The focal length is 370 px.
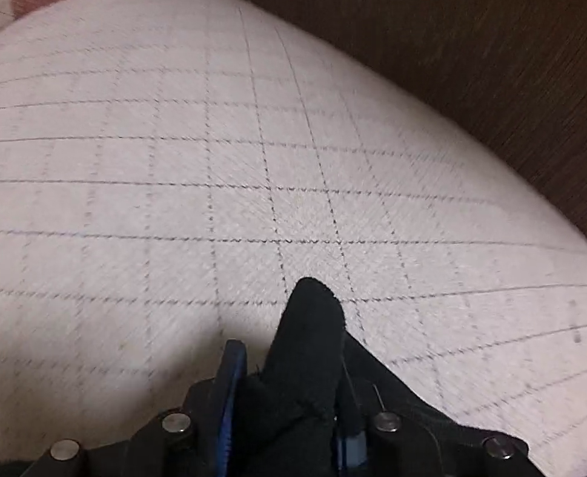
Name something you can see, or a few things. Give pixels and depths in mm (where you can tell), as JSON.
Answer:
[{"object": "pink checked bed sheet", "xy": [163, 149], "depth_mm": 217}, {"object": "black pants", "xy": [306, 331]}]

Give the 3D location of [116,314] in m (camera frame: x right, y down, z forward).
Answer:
(-0.085, 0.036, 0.162)

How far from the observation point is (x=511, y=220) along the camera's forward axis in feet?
0.847

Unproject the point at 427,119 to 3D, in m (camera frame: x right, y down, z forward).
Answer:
(0.116, -0.104, 0.298)

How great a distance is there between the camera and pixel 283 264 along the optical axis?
0.195 m

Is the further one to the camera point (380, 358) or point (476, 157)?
point (476, 157)

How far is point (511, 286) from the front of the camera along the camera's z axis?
220 millimetres

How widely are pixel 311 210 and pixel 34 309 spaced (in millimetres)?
162

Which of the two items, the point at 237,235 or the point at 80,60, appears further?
the point at 80,60

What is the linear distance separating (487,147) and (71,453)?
1.223 ft

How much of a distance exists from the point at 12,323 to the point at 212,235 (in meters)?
0.118

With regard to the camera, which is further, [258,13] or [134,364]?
[258,13]

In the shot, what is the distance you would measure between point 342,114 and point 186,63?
13.0cm

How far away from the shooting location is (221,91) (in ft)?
0.836

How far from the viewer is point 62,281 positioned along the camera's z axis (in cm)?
16.2

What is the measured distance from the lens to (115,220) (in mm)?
186

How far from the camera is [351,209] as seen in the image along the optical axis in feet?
0.729

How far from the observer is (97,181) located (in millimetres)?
196
